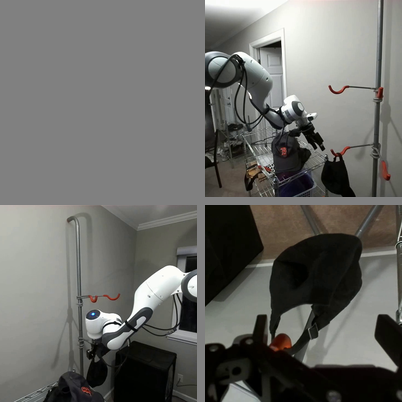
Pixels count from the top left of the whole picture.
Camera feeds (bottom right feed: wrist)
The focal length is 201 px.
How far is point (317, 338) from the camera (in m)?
0.786
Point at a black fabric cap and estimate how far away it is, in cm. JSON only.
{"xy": [325, 273], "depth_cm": 26.0}
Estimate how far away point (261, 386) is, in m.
0.103
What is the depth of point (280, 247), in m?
1.476
